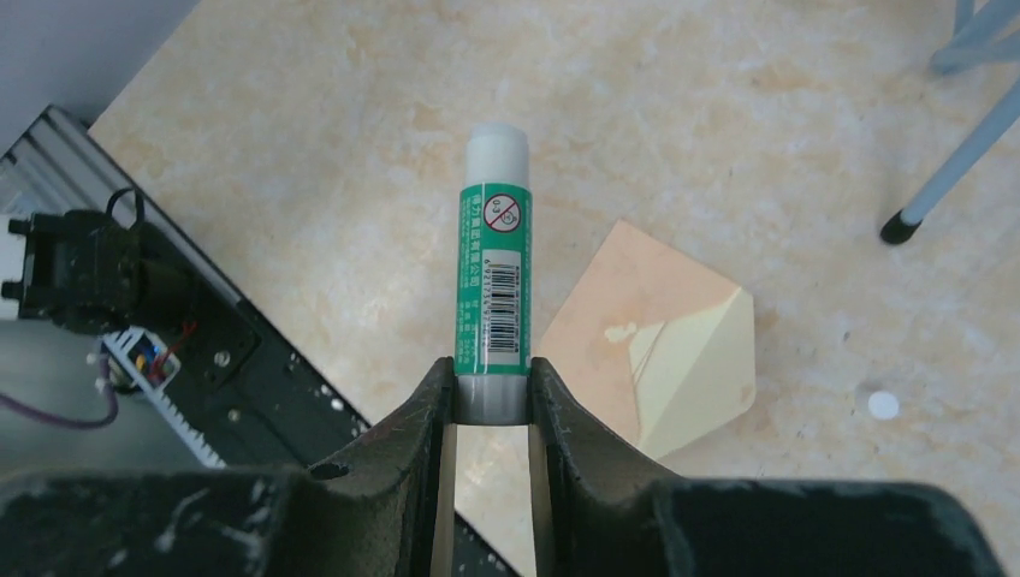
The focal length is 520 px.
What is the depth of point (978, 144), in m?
0.312
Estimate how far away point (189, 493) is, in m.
0.033
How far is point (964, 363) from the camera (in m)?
0.374
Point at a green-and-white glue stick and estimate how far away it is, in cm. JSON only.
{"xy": [493, 255], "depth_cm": 12.7}
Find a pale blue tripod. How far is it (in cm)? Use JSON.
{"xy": [972, 48], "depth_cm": 34.0}
